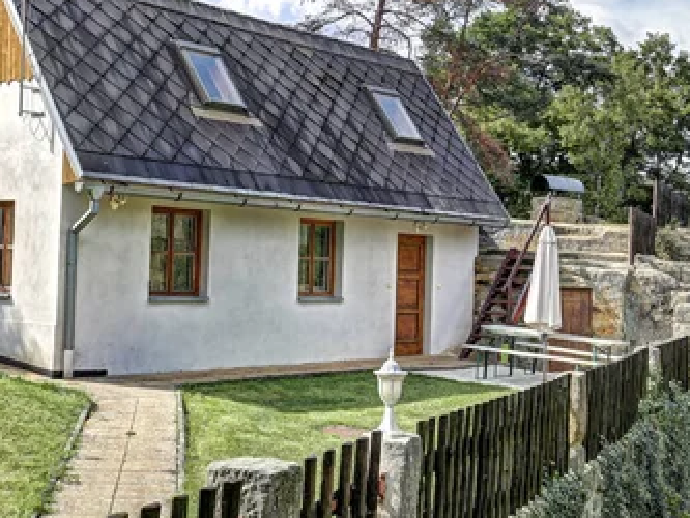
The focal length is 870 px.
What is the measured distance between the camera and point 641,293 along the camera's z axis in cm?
1505

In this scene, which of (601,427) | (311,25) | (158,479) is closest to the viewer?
(158,479)

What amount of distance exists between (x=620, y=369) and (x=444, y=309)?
683 centimetres

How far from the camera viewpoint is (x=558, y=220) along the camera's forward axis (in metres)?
19.9

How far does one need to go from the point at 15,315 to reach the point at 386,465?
25.5ft

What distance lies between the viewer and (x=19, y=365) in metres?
10.6

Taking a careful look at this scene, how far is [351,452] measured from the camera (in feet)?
12.9

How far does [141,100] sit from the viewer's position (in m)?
11.2

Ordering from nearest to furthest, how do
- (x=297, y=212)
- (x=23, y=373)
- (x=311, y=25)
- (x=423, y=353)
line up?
(x=23, y=373) → (x=297, y=212) → (x=423, y=353) → (x=311, y=25)

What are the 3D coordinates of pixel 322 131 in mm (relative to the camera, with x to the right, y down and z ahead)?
(-358, -2014, 13704)

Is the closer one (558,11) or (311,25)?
(311,25)

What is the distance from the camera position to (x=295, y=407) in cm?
933

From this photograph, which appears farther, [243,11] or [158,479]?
[243,11]

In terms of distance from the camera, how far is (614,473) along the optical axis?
7993 mm

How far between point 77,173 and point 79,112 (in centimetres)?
104

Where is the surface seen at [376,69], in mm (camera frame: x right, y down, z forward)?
(594, -3613, 16490)

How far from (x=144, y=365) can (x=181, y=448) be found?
4.17 m

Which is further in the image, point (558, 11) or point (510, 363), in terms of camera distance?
point (558, 11)

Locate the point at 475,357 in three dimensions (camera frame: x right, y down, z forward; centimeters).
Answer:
(224, 168, 1499)

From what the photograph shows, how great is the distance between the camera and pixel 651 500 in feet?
28.4

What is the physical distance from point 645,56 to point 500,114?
8647mm

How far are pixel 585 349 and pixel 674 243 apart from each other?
13.5ft

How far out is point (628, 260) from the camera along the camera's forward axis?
607 inches
